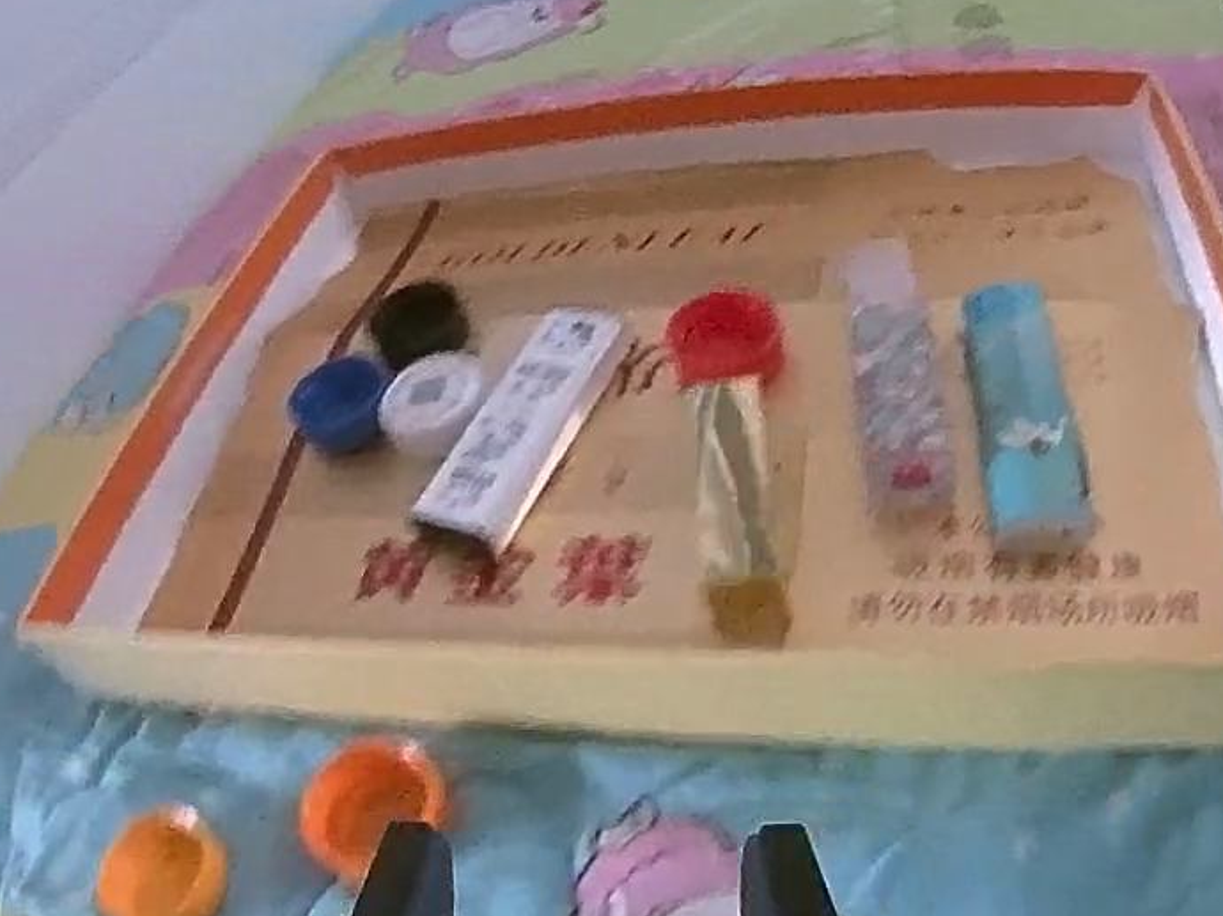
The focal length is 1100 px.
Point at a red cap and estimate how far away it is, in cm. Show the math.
Location: (727, 335)
Edges: (666, 340), (781, 332)
Size in the image = sqrt((781 - 666)^2 + (340 - 332)^2) = 115 px
Real size ≈ 3.0 cm
Depth = focal length * real size / size in the image = 1100 * 3.0 / 115 = 28.7 cm
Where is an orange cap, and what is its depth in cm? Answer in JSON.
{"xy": [373, 784], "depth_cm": 22.9}
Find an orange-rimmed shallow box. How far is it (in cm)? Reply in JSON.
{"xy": [234, 567], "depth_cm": 29.3}
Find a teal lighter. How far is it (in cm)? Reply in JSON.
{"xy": [1032, 456], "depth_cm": 23.3}
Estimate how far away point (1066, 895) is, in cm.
18.1
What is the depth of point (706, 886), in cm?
20.2
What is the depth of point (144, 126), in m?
0.441
